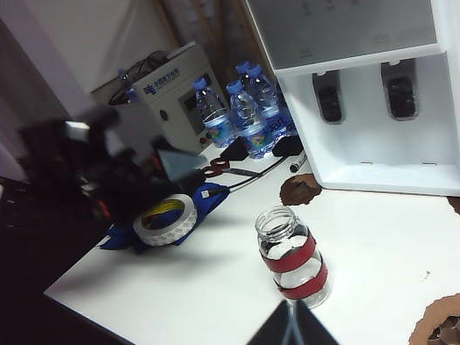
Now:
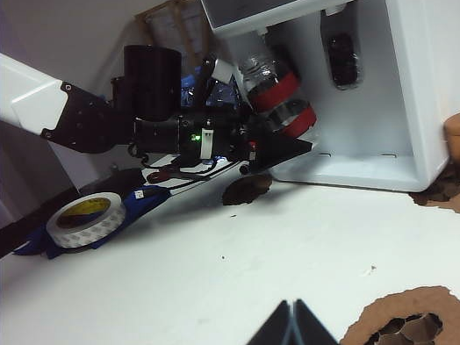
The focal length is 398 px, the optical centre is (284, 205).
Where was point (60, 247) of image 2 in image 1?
[147, 244]
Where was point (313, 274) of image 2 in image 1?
[379, 277]
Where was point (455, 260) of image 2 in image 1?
out of view
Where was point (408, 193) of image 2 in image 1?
[447, 198]
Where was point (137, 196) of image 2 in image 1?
[203, 195]
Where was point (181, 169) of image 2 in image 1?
[231, 163]
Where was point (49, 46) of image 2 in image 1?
[63, 20]
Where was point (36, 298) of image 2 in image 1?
[142, 291]
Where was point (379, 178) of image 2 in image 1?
[423, 188]
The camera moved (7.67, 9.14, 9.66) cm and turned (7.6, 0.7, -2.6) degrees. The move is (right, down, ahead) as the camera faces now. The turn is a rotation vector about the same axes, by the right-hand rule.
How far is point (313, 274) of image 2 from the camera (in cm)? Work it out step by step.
Same point in image 1: (379, 277)
Lens distortion: small
Without the rotation = (379, 277) rotated by (-7.6, -0.7, 2.6) degrees = (372, 337)
Disparity in y = 337 - 274 = 63 px
Pixels from centre = 337 - 205 = 132 px
Depth = (focal length * move down - pixels from centre * move ahead) / disparity = (398 * 9.14 - 132 * 9.66) / 63 = (3637.72 - 1275.12) / 63 = 2362.6 / 63 = 37.5 cm
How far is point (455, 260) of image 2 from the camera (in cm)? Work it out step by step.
Same point in image 1: out of view, so can't triangulate
Depth by eye: about 33.3 cm
